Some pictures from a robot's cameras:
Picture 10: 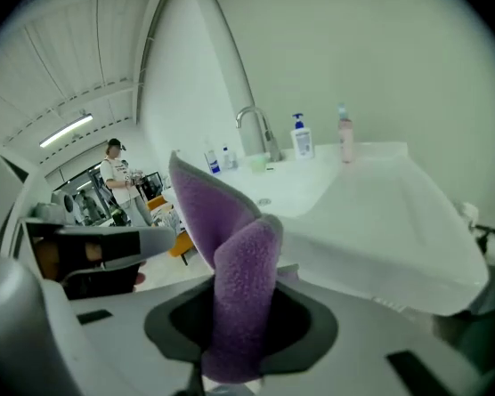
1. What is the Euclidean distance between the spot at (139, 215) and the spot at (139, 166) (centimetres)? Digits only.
254.8
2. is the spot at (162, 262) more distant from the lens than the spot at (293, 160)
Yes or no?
yes
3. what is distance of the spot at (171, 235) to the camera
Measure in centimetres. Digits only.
11.9
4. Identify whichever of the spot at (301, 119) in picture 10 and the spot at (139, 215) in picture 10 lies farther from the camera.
spot at (139, 215) in picture 10
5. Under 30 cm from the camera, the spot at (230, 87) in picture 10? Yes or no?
no
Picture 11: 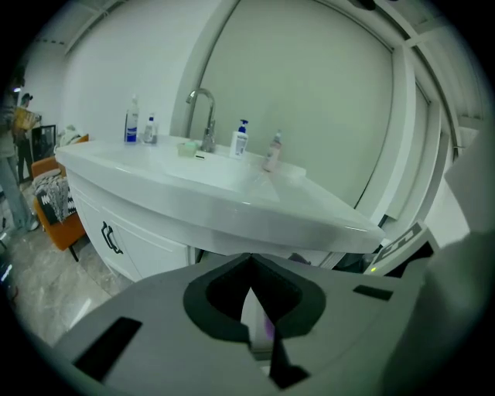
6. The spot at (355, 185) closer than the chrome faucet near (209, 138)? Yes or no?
no
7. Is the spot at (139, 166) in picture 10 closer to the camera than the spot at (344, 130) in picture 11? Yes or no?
no
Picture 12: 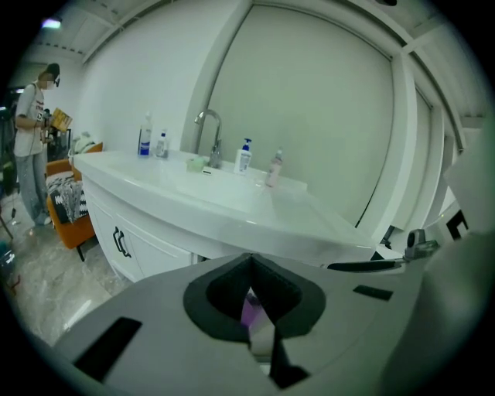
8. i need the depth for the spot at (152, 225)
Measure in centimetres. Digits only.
21.7
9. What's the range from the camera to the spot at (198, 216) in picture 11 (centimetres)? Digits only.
12.8
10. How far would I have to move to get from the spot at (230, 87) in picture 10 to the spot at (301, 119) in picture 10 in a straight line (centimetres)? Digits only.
53.1
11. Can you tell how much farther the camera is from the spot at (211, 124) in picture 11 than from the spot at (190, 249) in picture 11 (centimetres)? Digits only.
22.0
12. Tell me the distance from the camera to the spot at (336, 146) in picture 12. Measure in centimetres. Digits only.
67.7
